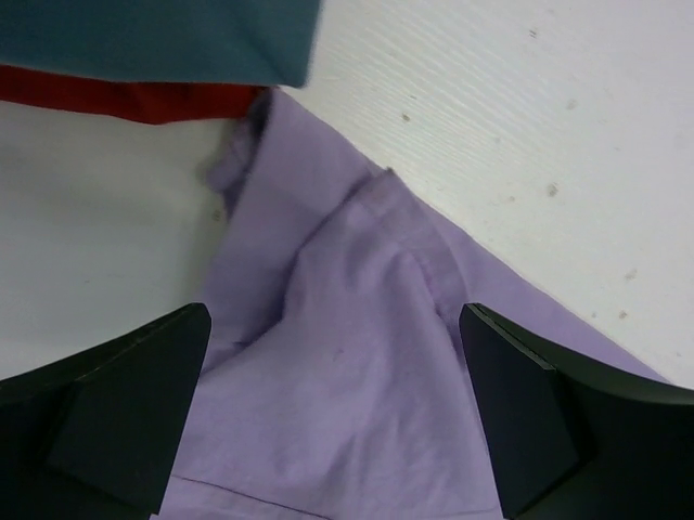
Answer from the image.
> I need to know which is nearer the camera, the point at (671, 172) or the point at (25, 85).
point at (25, 85)
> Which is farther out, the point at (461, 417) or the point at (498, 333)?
point at (461, 417)
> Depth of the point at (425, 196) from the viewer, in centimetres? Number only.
21.6
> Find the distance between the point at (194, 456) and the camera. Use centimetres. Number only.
21.1
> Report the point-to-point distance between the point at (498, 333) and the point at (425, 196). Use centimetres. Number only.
11.6
